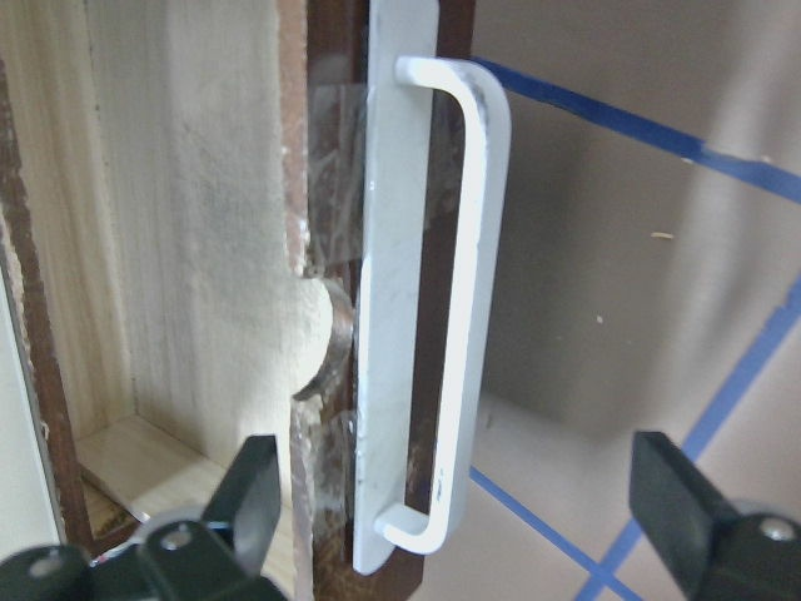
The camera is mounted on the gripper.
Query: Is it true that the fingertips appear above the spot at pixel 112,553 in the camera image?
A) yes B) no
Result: A) yes
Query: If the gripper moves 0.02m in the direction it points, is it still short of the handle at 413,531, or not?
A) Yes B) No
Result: A) Yes
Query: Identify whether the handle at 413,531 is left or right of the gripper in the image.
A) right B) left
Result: B) left
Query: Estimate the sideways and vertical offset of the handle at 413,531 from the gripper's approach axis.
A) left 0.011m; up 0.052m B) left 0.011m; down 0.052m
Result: B) left 0.011m; down 0.052m
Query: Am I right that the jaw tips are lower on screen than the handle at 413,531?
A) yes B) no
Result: B) no
